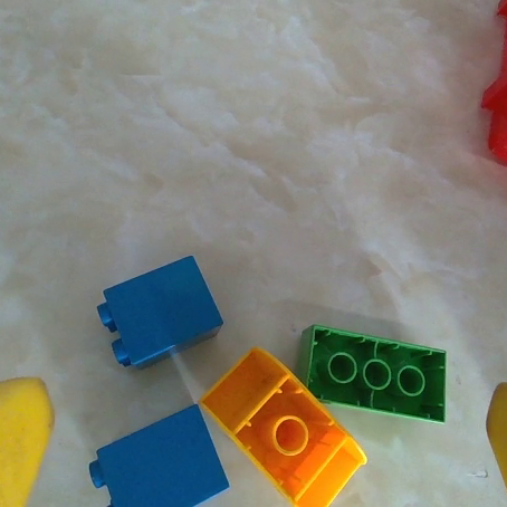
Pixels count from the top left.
Q: If you packed items into a bag while scanning the picture left to right, would the hollow yellow-orange plastic brick located at x=259, y=403 go in after the green brick located at x=354, y=370?
A: No.
Q: To push the green brick located at x=354, y=370 away from the hollow yellow-orange plastic brick located at x=259, y=403, should I put my hand on the left or right side of the green brick located at x=354, y=370, as seen from the camera?
A: Left.
Q: Reading the picture downward from its upper edge, which comes last, the blue brick located at x=163, y=311 or the hollow yellow-orange plastic brick located at x=259, y=403?
A: The hollow yellow-orange plastic brick.
Q: Which is safer from a crop that removes the top part of the photo, the blue brick located at x=163, y=311 or the hollow yellow-orange plastic brick located at x=259, y=403?
A: The hollow yellow-orange plastic brick.
